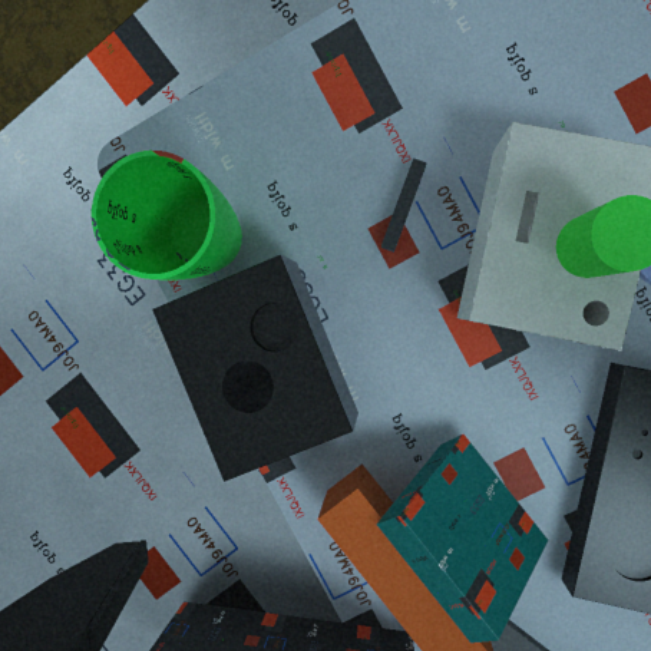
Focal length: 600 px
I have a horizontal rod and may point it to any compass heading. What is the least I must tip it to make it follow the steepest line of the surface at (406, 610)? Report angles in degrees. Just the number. 0
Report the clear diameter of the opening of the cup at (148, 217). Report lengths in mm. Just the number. 64
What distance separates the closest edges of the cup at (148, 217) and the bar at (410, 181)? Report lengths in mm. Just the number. 94
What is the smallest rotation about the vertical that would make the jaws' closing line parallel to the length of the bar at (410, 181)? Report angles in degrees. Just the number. 69
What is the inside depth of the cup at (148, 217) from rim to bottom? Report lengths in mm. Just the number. 90
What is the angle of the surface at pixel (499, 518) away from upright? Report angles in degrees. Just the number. 41
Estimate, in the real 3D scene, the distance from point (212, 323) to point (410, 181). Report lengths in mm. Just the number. 159
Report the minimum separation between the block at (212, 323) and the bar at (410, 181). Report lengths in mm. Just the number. 58
